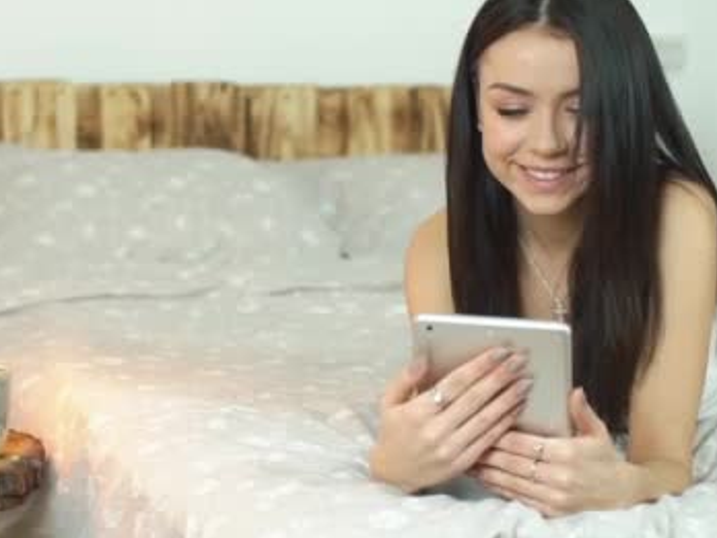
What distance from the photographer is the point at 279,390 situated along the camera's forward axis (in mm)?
2242

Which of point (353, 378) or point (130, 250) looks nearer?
point (353, 378)

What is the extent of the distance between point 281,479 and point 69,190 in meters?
1.57

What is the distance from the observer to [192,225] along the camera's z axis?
10.6 ft

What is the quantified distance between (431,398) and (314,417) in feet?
1.32

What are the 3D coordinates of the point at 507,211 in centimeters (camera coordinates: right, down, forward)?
(17, -6, 201)

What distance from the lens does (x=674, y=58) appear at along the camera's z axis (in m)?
4.18

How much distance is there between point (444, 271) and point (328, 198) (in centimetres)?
152

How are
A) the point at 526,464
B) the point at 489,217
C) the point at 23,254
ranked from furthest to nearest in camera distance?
the point at 23,254, the point at 489,217, the point at 526,464

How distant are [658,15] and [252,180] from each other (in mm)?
1302

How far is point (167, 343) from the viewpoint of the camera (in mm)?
2602

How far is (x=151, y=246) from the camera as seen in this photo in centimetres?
318

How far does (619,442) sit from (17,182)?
5.14 ft

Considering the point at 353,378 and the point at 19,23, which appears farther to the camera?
the point at 19,23

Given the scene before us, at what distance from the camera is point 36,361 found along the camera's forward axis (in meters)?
2.45

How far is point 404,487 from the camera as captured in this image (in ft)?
5.63

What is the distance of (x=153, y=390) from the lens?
7.24 ft

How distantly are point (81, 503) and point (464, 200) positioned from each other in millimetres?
583

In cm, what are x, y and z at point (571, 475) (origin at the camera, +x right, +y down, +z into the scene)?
(19, 19, 163)

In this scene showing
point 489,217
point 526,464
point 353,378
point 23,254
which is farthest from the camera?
point 23,254

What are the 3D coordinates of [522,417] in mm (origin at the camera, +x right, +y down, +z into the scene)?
(155, 140, 1695)

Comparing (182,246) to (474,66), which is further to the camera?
(182,246)

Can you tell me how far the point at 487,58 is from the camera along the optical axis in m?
1.85
